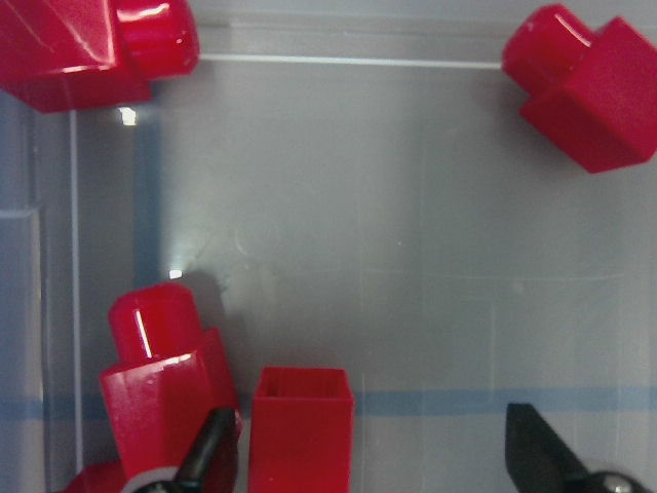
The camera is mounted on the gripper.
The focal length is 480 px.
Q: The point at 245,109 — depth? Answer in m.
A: 0.178 m
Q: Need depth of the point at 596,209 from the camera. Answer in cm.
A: 19.0 cm
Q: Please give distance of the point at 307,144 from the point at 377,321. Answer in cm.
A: 7.3 cm
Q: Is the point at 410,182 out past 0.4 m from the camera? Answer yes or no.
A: no
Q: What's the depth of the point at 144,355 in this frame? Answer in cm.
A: 14.8 cm
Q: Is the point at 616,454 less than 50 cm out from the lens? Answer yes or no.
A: yes
